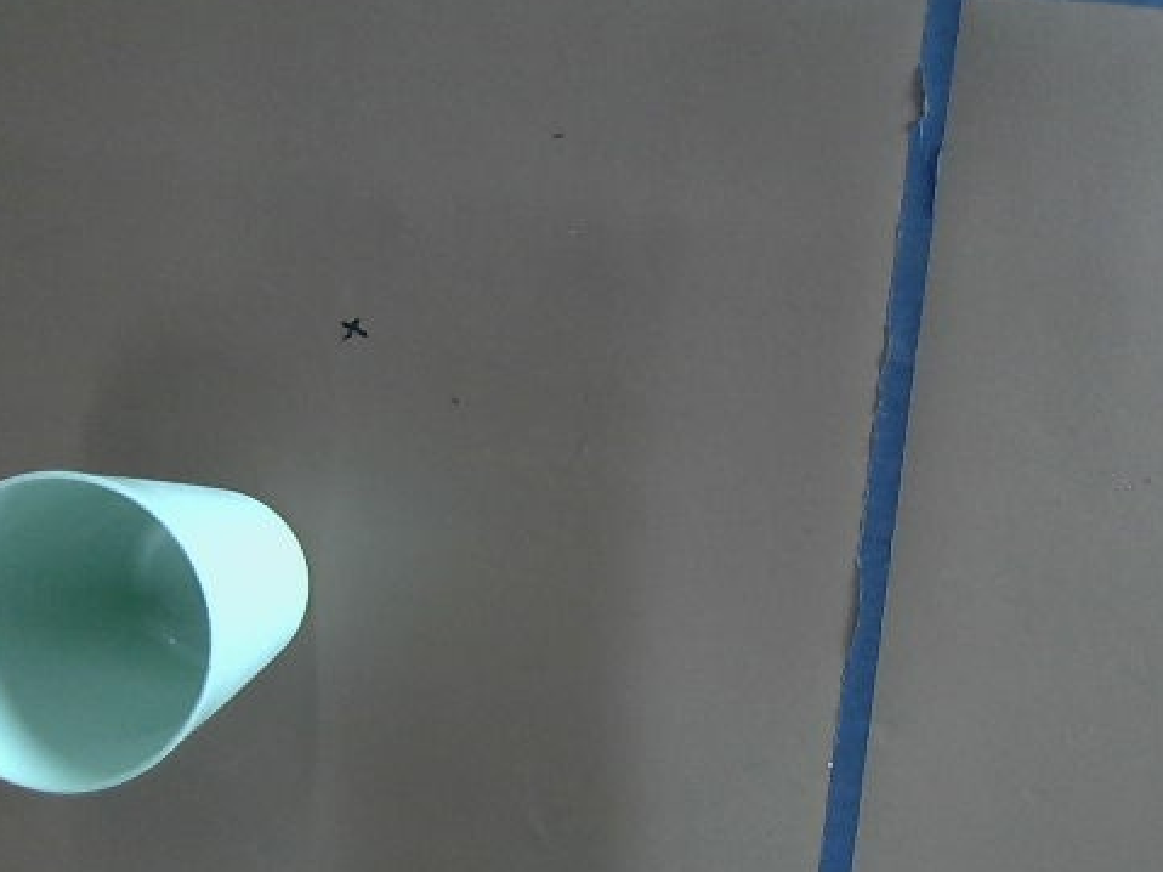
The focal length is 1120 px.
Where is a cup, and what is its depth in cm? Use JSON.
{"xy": [117, 606], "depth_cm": 33.3}
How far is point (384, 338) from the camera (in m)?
0.339
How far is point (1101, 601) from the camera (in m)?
0.341
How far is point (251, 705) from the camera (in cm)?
34.8
